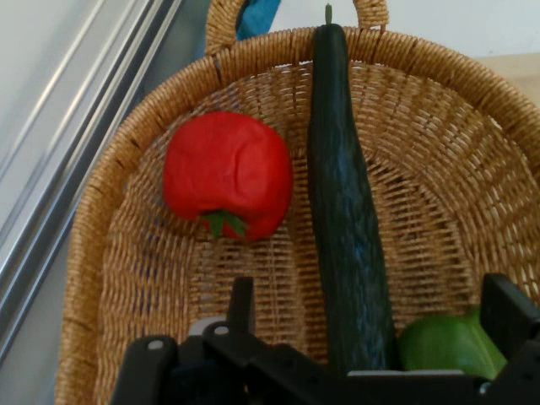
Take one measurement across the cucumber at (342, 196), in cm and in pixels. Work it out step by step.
Physical span ≈ 3.4 cm
Endpoints: (309, 201), (370, 193)
Apparent span = √((370 - 309)² + (201 - 193)²) = 62 px
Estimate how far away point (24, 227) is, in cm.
39.4
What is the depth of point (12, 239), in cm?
39.0
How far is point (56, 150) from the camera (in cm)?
42.1
